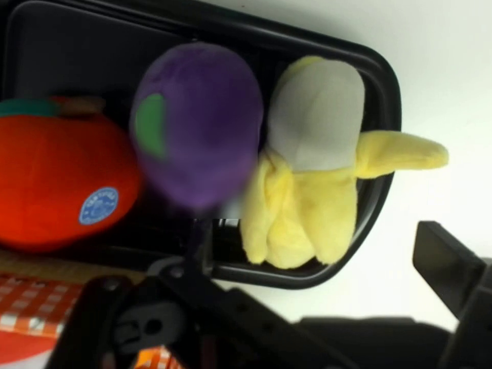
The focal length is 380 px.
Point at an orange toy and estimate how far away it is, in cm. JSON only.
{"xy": [42, 174], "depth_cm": 16.0}
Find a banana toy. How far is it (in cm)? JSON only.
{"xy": [314, 205], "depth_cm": 18.5}
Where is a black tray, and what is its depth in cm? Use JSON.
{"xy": [299, 34], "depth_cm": 19.8}
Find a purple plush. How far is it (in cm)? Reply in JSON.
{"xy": [201, 123], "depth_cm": 16.1}
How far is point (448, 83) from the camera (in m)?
0.247
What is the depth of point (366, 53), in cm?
20.3
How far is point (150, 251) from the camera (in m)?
0.226
